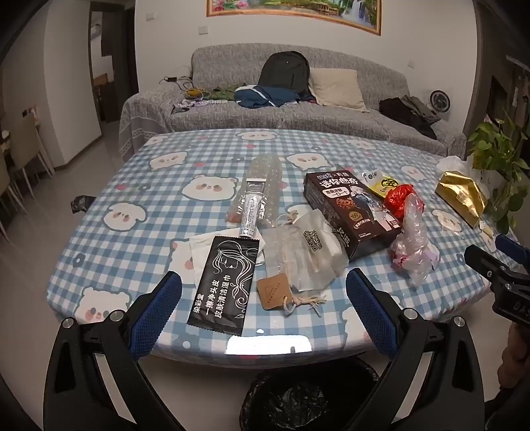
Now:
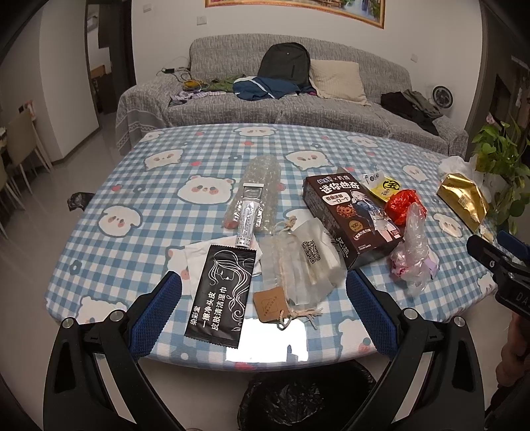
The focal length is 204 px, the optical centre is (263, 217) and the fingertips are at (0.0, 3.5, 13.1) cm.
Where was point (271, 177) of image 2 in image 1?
[273, 174]
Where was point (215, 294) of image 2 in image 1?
[219, 282]
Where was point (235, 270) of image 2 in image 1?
[239, 259]
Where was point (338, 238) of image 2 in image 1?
[339, 228]
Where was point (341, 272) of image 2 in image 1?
[343, 260]
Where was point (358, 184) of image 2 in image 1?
[357, 180]
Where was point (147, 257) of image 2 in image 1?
[152, 249]
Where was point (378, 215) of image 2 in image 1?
[377, 208]
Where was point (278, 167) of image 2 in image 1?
[279, 166]
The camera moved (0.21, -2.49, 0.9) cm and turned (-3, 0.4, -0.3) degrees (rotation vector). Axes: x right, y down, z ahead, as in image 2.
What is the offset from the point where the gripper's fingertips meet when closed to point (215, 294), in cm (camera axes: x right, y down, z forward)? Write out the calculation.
Match in image 1: (219, 282)
Lens distortion: too large to triangulate
Estimated depth ≈ 21.4 cm
Right of the camera ≈ -5.3 cm
Down from the camera ≈ 8.7 cm
Offset = (right, down, depth) - fingertips = (-5.3, 8.7, 21.4) - (0.0, 3.5, 13.1) = (-5.3, 5.2, 8.3) cm
Between the fingers? no
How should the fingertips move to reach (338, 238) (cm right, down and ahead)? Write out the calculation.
Match in image 1: (339, 228)
Lens distortion: small
Corrected for the turn = (339, 228) rotated by (3, -0.4, 0.3) degrees = (337, 218)
Parallax in y = 218 - 238 = -20 px
Pixels from centre = 218 - 217 = 1 px
Depth = (focal length × move down - pixels from centre × move ahead) / parallax = (204 × (-2.49) - 1 × 0.9) / (-20) = (-507.96 - 0.9) / (-20) = -508.86 / (-20) = 25.4 cm
Right of the camera ≈ 9.9 cm
Down from the camera ≈ 2.7 cm
Offset = (right, down, depth) - fingertips = (9.9, 2.7, 25.4) - (0.0, 3.5, 13.1) = (9.9, -0.8, 12.3) cm
Between the fingers? no
